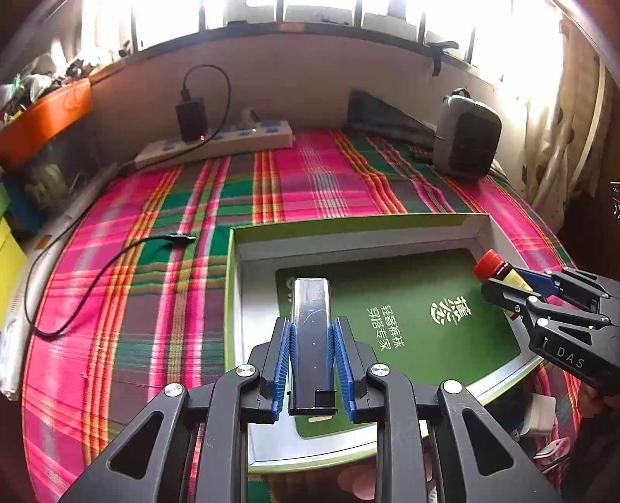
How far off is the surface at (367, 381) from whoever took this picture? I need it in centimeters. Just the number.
7.6

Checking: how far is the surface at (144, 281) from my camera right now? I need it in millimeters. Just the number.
166

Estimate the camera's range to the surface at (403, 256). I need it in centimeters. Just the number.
19.1

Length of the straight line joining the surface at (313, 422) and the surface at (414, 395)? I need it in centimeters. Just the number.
7.1

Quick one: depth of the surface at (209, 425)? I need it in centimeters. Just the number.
5.2

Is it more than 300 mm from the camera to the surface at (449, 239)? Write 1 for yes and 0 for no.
0

